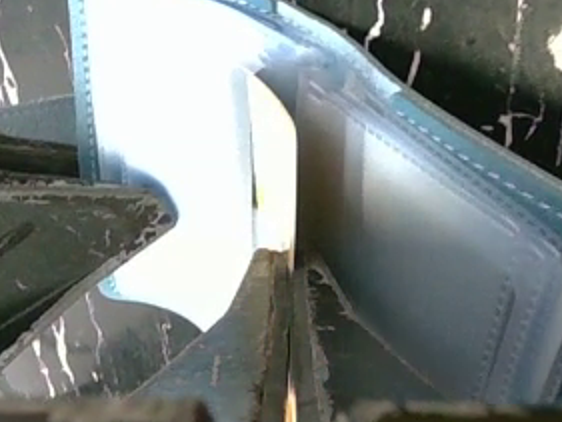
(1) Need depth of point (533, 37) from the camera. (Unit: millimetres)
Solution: About 114 millimetres.
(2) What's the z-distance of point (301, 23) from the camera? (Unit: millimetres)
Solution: About 146 millimetres.
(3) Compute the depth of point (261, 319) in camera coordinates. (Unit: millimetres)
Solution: About 109 millimetres.
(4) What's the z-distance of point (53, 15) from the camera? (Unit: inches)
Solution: About 9.5 inches.
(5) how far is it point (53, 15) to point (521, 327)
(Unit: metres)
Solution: About 0.181 metres.
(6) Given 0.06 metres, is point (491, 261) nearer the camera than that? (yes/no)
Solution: No.
